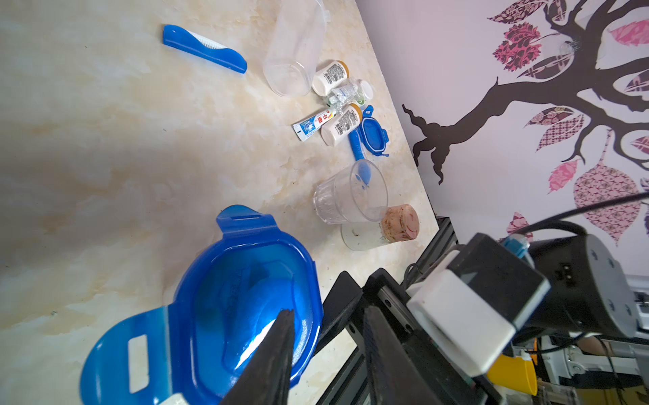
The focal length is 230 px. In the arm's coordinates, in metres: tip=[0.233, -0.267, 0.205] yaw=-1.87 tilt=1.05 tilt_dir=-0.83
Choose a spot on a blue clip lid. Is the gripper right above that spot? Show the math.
Blue clip lid: at (246, 298)
Going straight down, the gripper lands at: (202, 303)
Offset right in the image ≈ -0.019 m (measured in the arm's xy plane; from this camera angle, the point appears right of the landing spot)
Offset up in the image ≈ 0.008 m
Image right, in the arm's axes = (cos(yaw), sin(yaw)) = (cos(-1.87), sin(-1.87)) = (-0.295, -0.956)
Image up, in the arm's axes = (-sin(yaw), cos(yaw)) = (0.956, -0.295)
Move = offset right * image right + offset up * image up = -0.019 * (-0.295, -0.956) + 0.008 * (0.956, -0.295) = (0.013, 0.016) m
New position = tip + move = (0.233, -0.267) + (0.013, 0.016) = (0.246, -0.251) m
Distance to move = sqrt(0.013^2 + 0.016^2) = 0.021 m
Lined up (within 0.02 m)? 0.021 >= 0.02, so no
